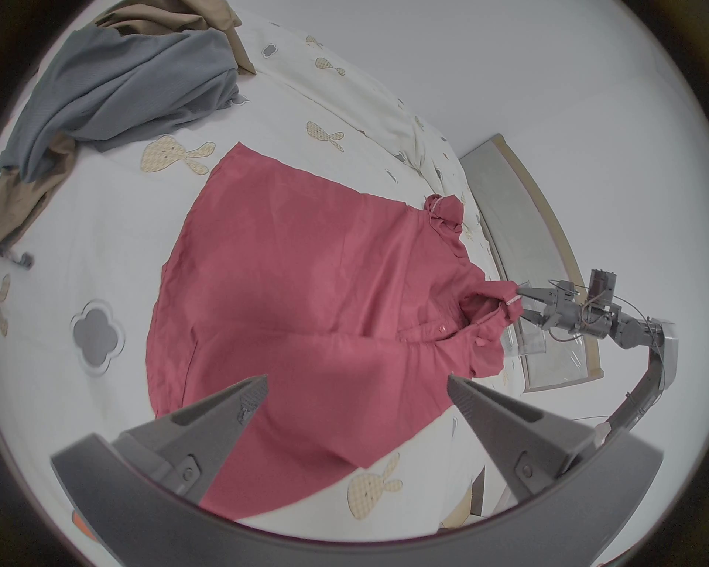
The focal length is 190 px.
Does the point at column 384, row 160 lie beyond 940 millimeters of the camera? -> Nope.
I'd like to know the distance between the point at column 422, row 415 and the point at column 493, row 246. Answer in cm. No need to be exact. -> 110 centimeters.
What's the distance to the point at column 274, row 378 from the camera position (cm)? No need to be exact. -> 13 centimeters.
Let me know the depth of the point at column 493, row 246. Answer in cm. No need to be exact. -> 94 centimeters.
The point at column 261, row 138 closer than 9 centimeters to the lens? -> Nope.
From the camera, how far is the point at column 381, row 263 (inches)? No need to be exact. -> 10 inches.
